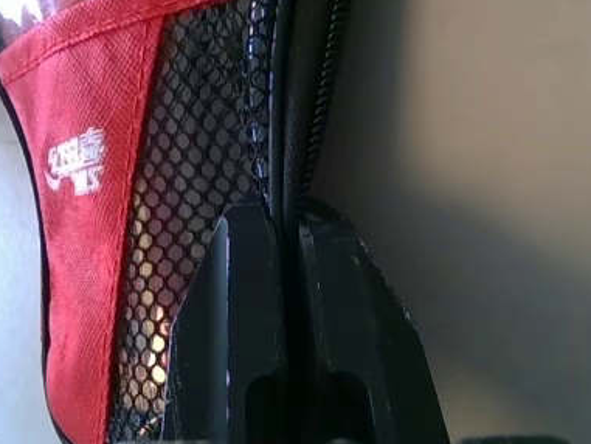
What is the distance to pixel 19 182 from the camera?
209 millimetres

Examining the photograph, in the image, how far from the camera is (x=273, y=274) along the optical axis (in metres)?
0.09

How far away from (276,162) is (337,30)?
0.02 meters

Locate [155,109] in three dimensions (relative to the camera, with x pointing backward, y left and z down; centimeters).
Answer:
(-13.0, 3.1, -2.5)

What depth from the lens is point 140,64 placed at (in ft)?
0.43

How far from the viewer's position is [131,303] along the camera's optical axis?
5.55 inches

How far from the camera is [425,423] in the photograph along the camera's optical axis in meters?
0.08

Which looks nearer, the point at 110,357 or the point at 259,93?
the point at 259,93

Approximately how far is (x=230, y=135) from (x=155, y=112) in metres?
0.02

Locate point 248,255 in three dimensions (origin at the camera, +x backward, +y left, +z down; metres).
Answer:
(-0.097, 0.007, 0.005)

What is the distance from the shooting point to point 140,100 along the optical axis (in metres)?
0.13

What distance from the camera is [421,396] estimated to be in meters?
0.08

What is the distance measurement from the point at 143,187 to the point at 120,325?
3.5cm

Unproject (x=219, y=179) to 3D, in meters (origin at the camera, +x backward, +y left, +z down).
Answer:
(-0.124, 0.016, -0.009)

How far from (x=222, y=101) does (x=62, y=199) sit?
6.3 centimetres

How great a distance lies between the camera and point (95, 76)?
14.1cm

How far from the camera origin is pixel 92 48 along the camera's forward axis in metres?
0.14

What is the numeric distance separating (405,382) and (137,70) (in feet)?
0.29

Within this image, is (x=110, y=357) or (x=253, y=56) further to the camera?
(x=110, y=357)
